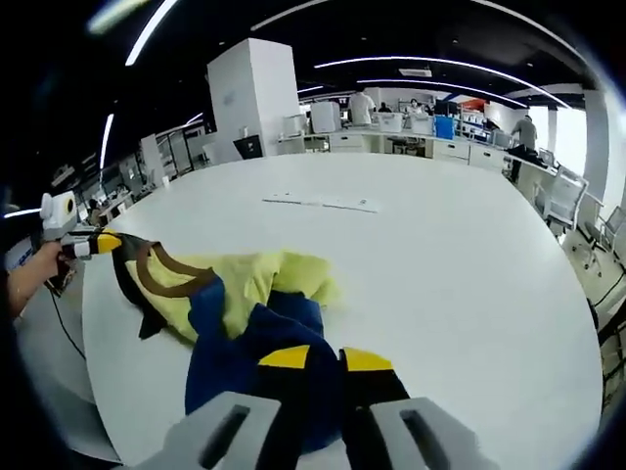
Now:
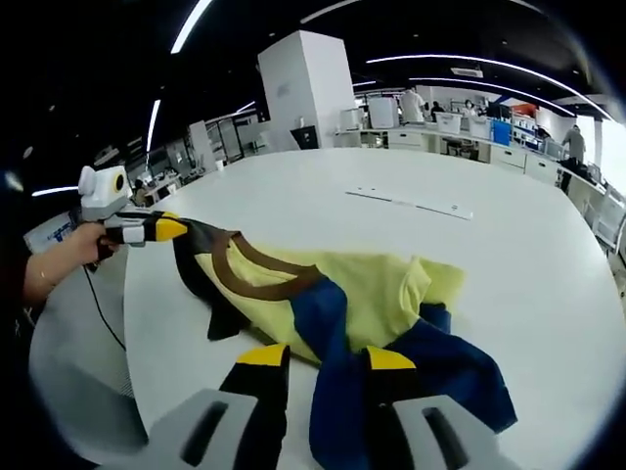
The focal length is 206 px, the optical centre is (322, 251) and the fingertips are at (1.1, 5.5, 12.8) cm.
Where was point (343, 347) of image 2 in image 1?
[221, 331]
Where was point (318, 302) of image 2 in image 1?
[204, 297]
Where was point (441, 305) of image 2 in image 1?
[300, 294]
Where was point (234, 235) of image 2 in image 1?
[154, 245]
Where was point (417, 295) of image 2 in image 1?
[263, 284]
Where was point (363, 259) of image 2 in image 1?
[244, 259]
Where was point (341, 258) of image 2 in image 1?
[232, 260]
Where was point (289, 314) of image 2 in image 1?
[186, 309]
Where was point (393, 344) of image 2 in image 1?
[247, 328]
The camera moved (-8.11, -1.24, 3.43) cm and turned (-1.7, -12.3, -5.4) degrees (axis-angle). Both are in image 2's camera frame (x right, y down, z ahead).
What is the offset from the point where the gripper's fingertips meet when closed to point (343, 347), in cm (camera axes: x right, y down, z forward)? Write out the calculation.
In image 1: (221, 331)
Lens distortion: too large to triangulate
Estimated depth ≈ 14.6 cm
Right of the camera ≈ 1.6 cm
Down from the camera ≈ 7.4 cm
From the fingertips = (right, down, depth) − fingertips = (1.6, 7.4, 14.6) − (1.1, 5.5, 12.8) = (0.5, 1.9, 1.8) cm
Between the fingers? no
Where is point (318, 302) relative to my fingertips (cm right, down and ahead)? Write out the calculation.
In image 1: (204, 297)
Lens distortion: too large to triangulate
Estimated depth ≈ 17.2 cm
Right of the camera = (x − centre x) × depth ÷ focal length = (318 − 322) × 17.2 ÷ 206 = -0.3 cm
Down from the camera = (y − centre y) × depth ÷ focal length = (302 − 251) × 17.2 ÷ 206 = 4.3 cm
From the fingertips = (right, down, depth) − fingertips = (-0.3, 4.3, 17.2) − (1.1, 5.5, 12.8) = (-1.4, -1.2, 4.4) cm
Between the fingers? no
